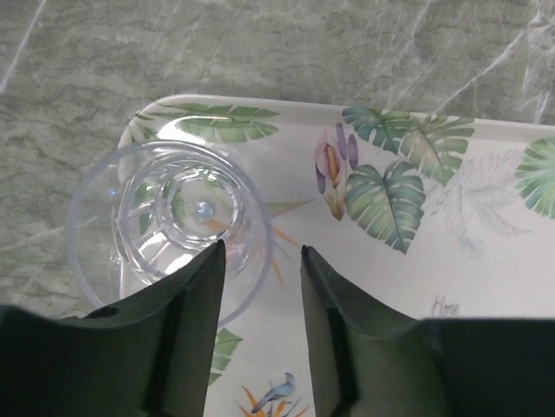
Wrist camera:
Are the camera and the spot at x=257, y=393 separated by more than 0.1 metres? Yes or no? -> yes
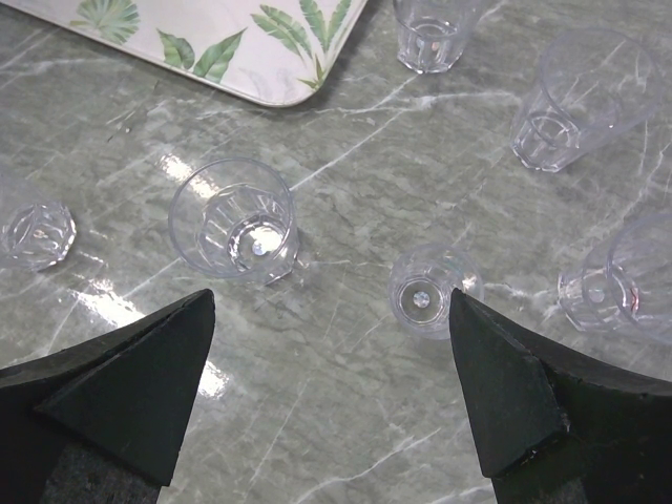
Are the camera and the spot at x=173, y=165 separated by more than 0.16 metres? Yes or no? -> yes
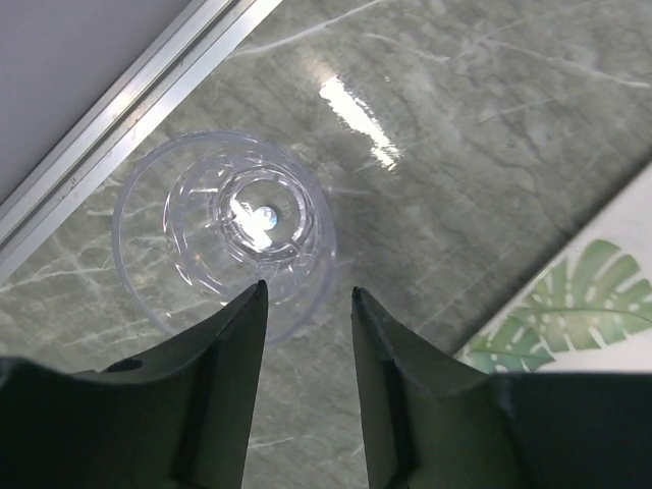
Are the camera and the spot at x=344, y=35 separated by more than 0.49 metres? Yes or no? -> no
